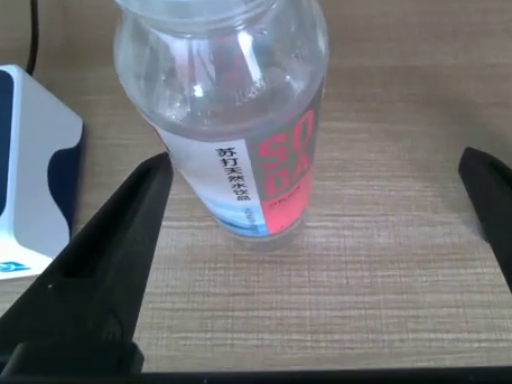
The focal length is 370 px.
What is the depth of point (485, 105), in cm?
26.5
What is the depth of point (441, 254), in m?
0.22
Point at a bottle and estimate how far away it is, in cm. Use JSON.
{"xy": [231, 116], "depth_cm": 8.7}
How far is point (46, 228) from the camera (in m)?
0.21
